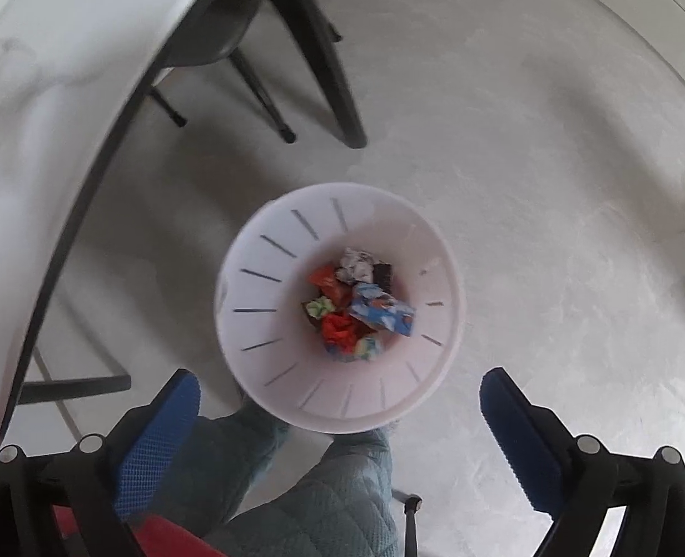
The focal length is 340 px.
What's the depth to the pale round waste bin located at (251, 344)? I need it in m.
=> approximately 0.370 meters
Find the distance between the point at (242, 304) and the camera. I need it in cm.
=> approximately 36.8 centimeters
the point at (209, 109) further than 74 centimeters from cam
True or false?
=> true
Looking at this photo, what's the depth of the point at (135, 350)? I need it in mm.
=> approximately 935 millimeters
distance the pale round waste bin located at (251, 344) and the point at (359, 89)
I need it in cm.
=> approximately 83.2 centimeters
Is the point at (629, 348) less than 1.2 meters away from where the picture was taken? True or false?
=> true
